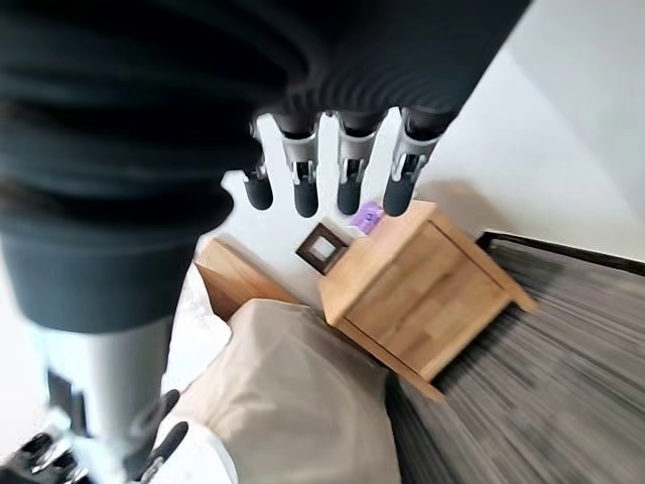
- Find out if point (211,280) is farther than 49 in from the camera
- Nope.
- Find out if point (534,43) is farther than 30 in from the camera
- Nope.
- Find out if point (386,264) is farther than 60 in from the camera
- Nope.
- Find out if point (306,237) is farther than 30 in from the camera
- Yep.
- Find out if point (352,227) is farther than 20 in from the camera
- Yep.
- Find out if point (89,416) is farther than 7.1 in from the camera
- Nope.
